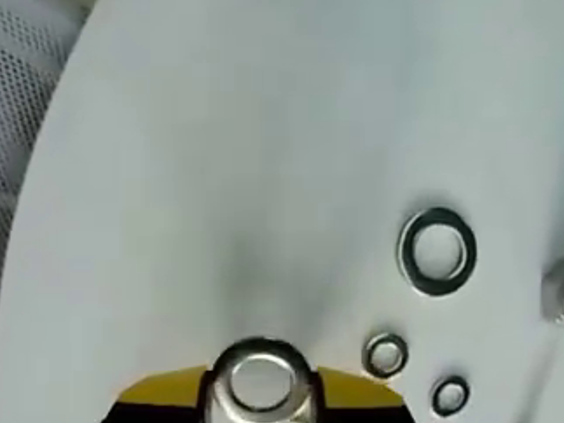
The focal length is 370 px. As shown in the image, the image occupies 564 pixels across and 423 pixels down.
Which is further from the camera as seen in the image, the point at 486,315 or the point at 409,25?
the point at 409,25

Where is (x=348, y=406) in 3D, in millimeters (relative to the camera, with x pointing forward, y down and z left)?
(82, 48, -17)

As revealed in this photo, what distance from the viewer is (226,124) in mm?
148

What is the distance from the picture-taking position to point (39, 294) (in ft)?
0.45

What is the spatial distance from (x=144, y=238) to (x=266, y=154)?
2.34 inches

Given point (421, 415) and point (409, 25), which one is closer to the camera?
point (421, 415)

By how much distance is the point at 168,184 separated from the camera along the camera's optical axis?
5.68 inches

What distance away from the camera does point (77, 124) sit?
150mm

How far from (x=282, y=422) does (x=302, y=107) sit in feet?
0.40

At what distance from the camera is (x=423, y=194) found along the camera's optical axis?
141 millimetres

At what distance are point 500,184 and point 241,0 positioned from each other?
0.478 feet

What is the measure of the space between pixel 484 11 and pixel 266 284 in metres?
0.18

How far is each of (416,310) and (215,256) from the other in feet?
0.27

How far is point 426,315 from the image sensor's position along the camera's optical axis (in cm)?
13.4

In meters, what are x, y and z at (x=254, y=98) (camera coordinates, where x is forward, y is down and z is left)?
(0.149, -0.047, 0.011)

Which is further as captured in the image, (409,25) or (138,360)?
(409,25)

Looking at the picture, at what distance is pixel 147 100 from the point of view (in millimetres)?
151

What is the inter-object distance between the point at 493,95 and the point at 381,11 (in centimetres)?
6.6

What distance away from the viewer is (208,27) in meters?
0.16

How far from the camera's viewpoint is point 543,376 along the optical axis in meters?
0.13

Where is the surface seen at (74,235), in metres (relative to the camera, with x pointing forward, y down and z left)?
(0.142, 0.010, 0.089)
